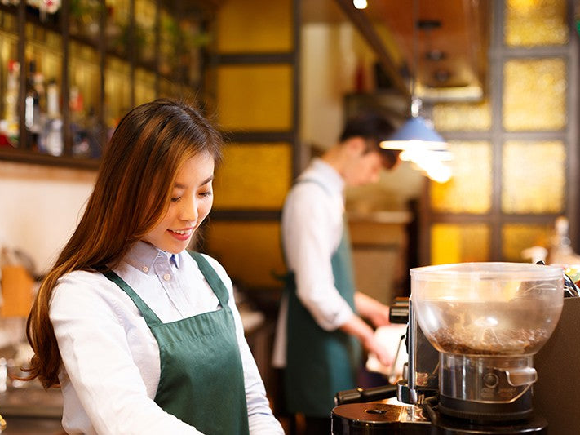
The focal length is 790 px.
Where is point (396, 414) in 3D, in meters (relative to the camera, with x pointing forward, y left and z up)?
(1.33, -0.18, -0.33)

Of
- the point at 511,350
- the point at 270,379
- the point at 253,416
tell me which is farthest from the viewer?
the point at 270,379

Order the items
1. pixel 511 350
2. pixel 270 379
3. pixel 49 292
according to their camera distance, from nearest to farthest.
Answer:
pixel 511 350, pixel 49 292, pixel 270 379

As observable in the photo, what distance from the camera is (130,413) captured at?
129 centimetres

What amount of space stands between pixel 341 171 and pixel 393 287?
3088mm

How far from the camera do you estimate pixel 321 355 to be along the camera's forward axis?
11.8 feet

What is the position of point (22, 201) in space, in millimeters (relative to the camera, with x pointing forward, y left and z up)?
(3275, 1107, 68)

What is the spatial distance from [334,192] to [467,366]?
245 cm

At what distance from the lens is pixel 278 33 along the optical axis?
5234 millimetres

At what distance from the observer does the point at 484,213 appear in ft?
18.9

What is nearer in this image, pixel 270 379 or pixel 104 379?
pixel 104 379

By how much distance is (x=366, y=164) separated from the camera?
3.70 meters

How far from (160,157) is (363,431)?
0.59 m

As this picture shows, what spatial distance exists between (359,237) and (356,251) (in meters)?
0.19

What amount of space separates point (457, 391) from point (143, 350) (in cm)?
58

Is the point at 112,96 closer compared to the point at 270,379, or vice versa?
the point at 112,96

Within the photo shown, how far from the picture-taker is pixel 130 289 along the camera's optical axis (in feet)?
4.87

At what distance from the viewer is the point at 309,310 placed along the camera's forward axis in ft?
11.8

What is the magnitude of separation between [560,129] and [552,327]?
471 centimetres

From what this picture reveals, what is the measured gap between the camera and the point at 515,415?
1.19m

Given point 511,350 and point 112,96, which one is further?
point 112,96

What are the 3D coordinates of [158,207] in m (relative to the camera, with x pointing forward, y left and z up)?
(1.43, 0.24, 0.02)

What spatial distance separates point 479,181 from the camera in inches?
227
